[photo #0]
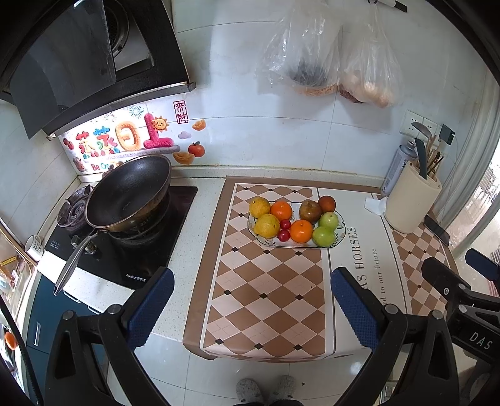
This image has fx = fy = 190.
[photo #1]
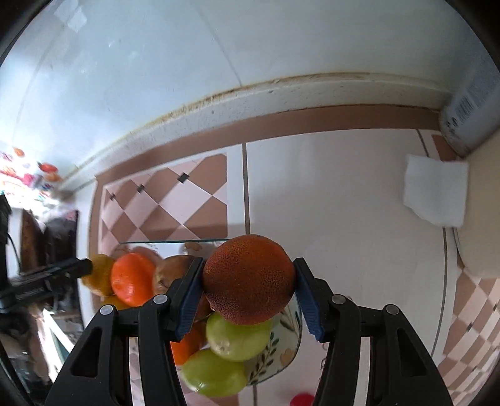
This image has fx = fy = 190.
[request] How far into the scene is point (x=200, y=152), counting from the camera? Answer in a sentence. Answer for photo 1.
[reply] Point (x=200, y=152) sits about 9.1 in away.
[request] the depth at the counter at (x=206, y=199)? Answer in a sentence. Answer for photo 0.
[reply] The depth is 24.8 in.
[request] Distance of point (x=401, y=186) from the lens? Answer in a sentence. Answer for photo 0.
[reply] Its depth is about 18.1 in.
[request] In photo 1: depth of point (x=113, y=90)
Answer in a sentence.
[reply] The camera is 5.6 in from point (x=113, y=90).
